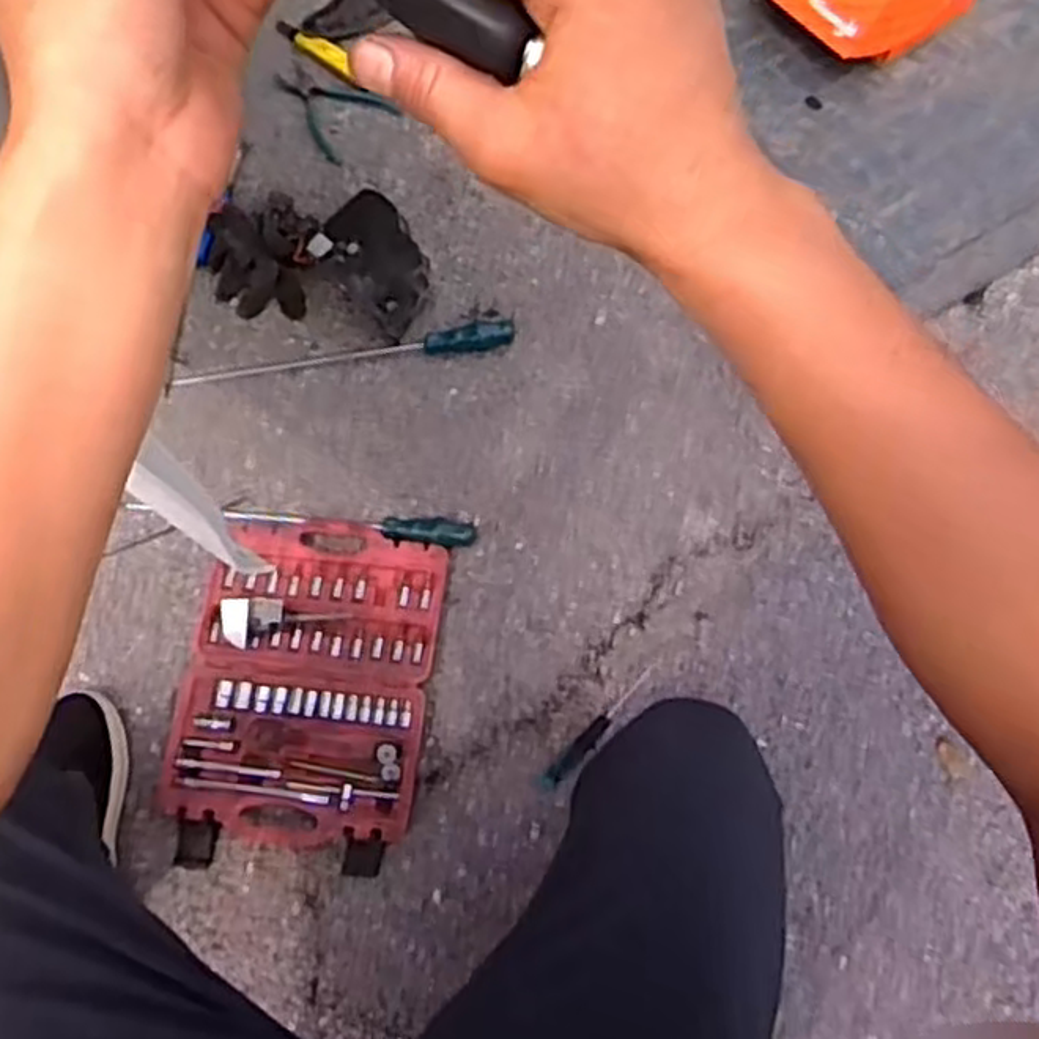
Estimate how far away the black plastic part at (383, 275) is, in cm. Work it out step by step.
Opposite edges: (340, 208), (416, 318)
Physical size ~ 16.6 cm
Apparent size = sqrt((416 - 340)**2 + (318 - 208)**2) = 134 px
Focal length ~ 1000 px
Depth = focal length * physical size / apparent size = 1000 * 16.6 / 134 = 123.9 cm
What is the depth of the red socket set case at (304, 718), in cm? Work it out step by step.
Opposite edges: (328, 521), (279, 847)
Physical size ~ 34.6 cm
Apparent size = sqrt((328 - 279)**2 + (847 - 521)**2) = 330 px
Depth = focal length * physical size / apparent size = 1000 * 34.6 / 330 = 104.8 cm
